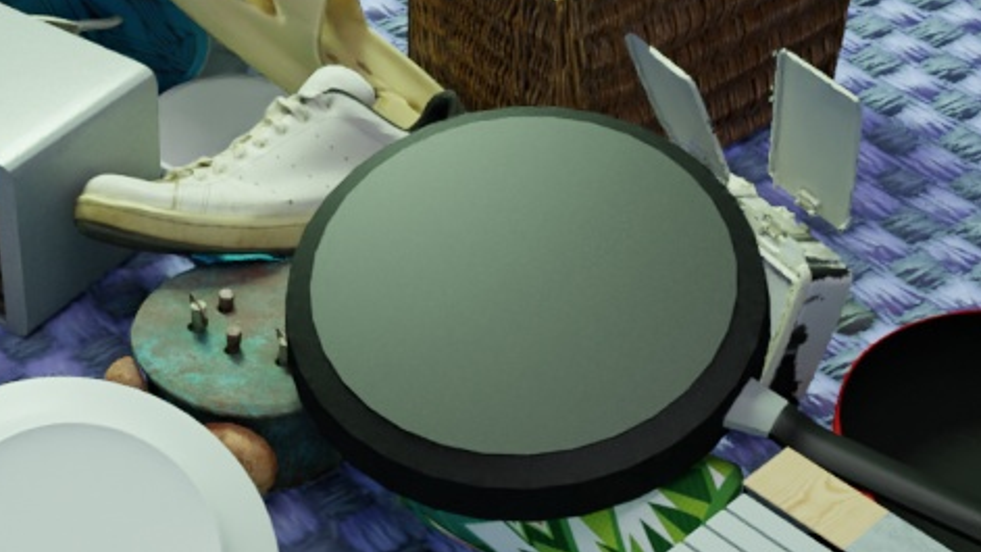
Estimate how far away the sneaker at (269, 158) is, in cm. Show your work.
Edges: (89, 232), (378, 91)
True size across the line of sight ≈ 17.4 cm
Size in the image = sqrt((378 - 89)^2 + (232 - 91)^2) = 322 px
Focal length ≈ 1910 px
Depth = focal length * true size / size in the image = 1910 * 17.4 / 322 = 103.2 cm
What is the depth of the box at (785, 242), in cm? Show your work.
Edges: (641, 37), (792, 398)
True size across the line of sight ≈ 19.9 cm
Size in the image = sqrt((792 - 641)^2 + (398 - 37)^2) = 391 px
Depth = focal length * true size / size in the image = 1910 * 19.9 / 391 = 97.2 cm
